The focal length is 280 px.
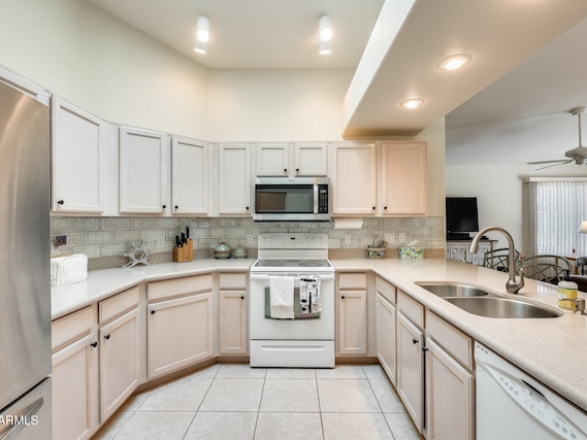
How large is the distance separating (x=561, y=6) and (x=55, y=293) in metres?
2.84

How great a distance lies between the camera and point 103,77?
2303 millimetres

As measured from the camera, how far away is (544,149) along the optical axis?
5471 mm

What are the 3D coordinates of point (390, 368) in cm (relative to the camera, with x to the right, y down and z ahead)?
(74, 113, 209)

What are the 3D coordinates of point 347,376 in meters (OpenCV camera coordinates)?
(0.46, 1.34, 2.36)

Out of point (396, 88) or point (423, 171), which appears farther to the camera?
point (423, 171)

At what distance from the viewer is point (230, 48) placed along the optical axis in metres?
2.73

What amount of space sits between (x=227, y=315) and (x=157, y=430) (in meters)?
0.93

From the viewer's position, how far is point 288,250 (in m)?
2.98

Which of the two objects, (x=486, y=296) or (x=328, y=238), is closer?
(x=486, y=296)

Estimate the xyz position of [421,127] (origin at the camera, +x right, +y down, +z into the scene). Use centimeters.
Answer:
(126, -91, 270)

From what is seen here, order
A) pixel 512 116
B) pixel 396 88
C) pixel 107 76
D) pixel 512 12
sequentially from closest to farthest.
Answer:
pixel 512 12, pixel 396 88, pixel 107 76, pixel 512 116

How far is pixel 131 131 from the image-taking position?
7.58ft

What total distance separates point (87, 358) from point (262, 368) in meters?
1.39

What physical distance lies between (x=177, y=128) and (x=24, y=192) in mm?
2106

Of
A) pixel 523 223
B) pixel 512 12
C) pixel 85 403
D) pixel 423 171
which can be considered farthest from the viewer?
pixel 523 223

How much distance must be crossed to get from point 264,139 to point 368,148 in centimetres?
113

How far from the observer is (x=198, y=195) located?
2.69 metres

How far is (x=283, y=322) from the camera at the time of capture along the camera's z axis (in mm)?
2450

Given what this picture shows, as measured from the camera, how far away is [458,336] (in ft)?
3.97

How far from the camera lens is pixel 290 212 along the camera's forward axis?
106 inches

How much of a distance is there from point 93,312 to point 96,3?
94.6 inches
